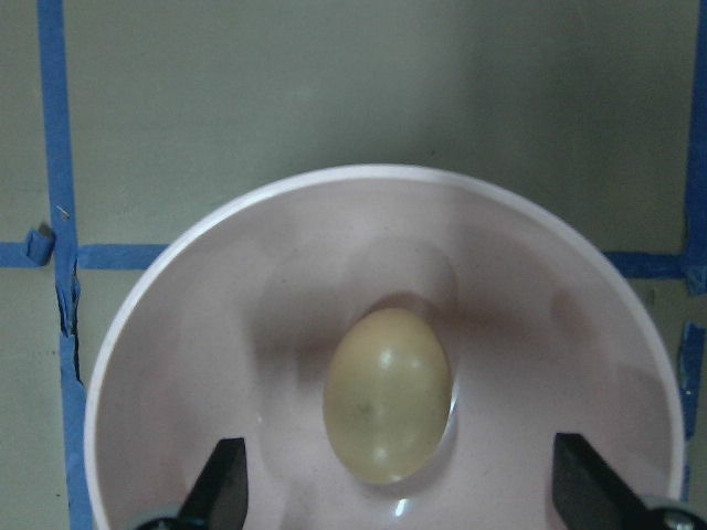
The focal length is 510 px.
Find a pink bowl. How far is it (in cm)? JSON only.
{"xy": [217, 350], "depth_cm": 17.2}
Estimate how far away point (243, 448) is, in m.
0.14
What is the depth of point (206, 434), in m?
0.17
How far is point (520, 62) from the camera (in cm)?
18.1
